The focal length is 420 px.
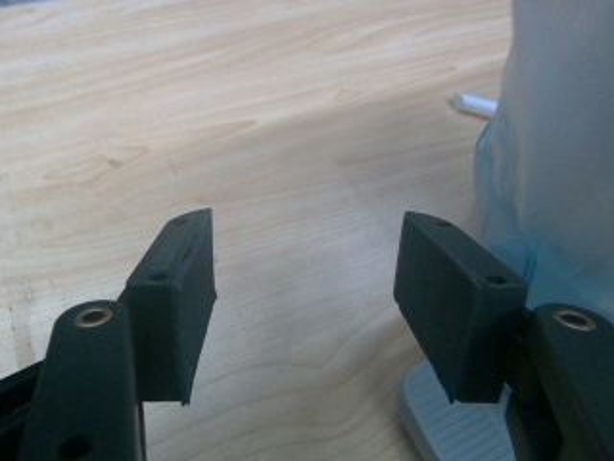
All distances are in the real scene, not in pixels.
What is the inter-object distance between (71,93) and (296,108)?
15.3 centimetres

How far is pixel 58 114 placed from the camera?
0.840ft

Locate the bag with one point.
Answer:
(591, 181)

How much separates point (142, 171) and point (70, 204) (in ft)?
0.145

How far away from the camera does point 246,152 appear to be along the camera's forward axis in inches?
10.17

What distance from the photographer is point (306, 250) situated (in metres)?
0.224

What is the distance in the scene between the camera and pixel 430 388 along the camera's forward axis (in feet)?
0.537

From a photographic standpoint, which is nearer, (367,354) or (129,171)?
(367,354)

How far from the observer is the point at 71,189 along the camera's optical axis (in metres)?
0.225

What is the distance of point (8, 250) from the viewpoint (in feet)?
0.651

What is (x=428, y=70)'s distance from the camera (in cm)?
33.4

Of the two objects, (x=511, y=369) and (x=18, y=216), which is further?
(x=18, y=216)

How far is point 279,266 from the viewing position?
217mm

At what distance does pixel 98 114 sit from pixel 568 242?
0.867 feet

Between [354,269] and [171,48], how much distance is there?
22.3 cm

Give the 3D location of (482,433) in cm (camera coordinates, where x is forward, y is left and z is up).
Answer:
(15.6, -6.3, -7.3)

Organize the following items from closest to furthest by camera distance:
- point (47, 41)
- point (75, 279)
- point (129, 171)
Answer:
point (75, 279) < point (129, 171) < point (47, 41)

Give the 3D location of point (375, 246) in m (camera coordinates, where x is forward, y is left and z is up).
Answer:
(0.232, -0.037, -0.009)
